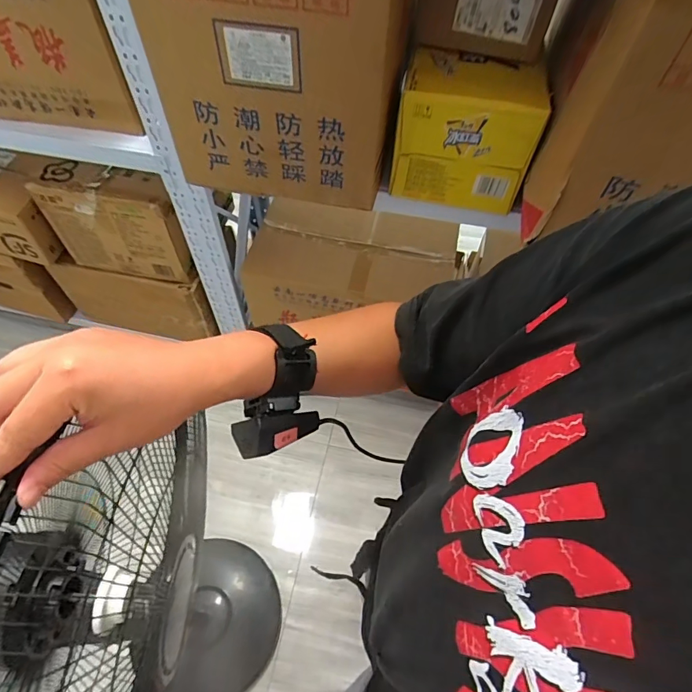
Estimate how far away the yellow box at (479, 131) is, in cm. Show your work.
Edge pixels: (482, 58), (459, 208)
Real size ≈ 28.4 cm
Size in pixels = √((482 - 459)² + (208 - 58)²) = 152 px
Focal length ≈ 450 px
Depth = focal length · real size / size in pixels = 450 · 28.4 / 152 = 84.1 cm
